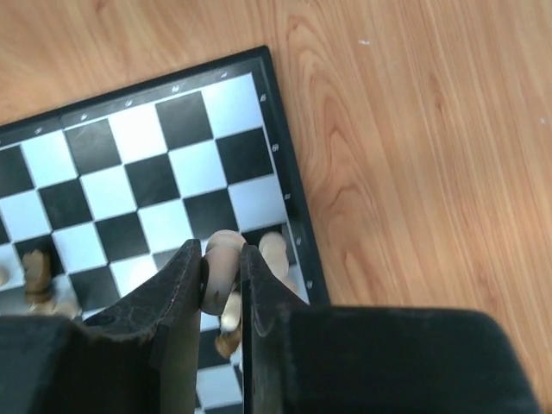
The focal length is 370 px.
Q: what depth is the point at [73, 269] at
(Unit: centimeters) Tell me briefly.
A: Around 24.7 cm.
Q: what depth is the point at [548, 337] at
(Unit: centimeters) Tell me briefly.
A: Around 28.7 cm.
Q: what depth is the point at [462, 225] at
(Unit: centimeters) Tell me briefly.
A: Around 26.8 cm.
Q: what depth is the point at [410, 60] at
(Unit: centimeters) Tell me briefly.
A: Around 24.4 cm.
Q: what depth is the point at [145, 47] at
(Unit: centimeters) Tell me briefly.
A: Around 23.6 cm.
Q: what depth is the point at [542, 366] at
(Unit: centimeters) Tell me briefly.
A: Around 29.2 cm.
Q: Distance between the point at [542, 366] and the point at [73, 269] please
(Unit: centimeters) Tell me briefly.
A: It's about 34.7 cm.
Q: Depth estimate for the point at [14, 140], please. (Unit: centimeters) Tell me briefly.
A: Roughly 22.9 cm.
